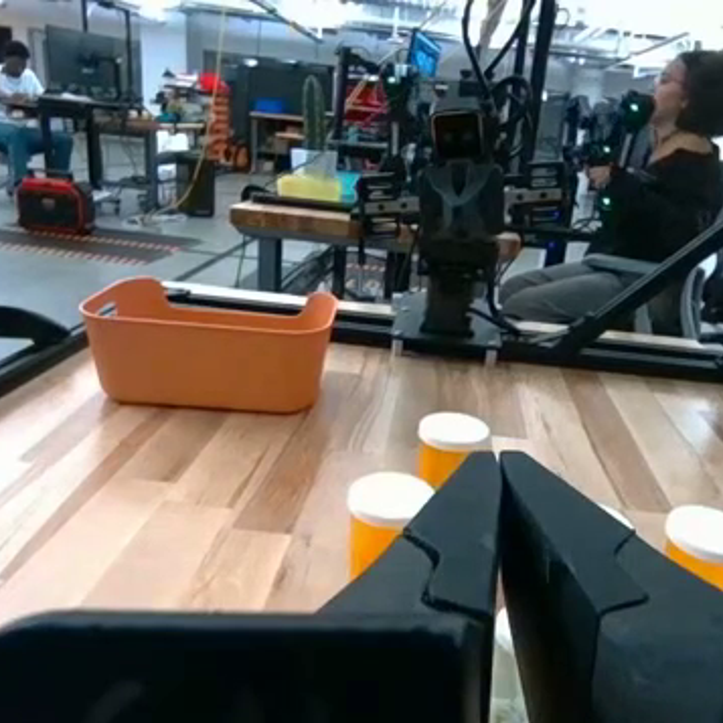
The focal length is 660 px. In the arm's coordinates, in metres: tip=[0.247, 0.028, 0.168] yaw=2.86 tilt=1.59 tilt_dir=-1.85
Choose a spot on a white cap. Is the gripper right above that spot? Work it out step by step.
White cap: at (711, 535)
Going straight down, the gripper lands: below the picture
Gap right in the picture ≈ 0.135 m
Gap up in the picture ≈ 0.189 m
Picture right, in the arm's axes = (cos(yaw), sin(yaw)) = (cos(2.86), sin(2.86)) = (-0.961, 0.278)
Picture up, in the arm's axes = (-sin(yaw), cos(yaw)) = (-0.278, -0.961)
Move = gap right × picture right + gap up × picture up = 0.135 × (-0.961, 0.278) + 0.189 × (-0.278, -0.961) = (-0.182, -0.144) m
New position = tip + move = (0.247, 0.028) + (-0.182, -0.144) = (0.065, -0.116) m
Length of the move = √((-0.182)² + (-0.144)²) = 0.232 m
Lined up (within 0.02 m)? 0.232 ≥ 0.02, so no
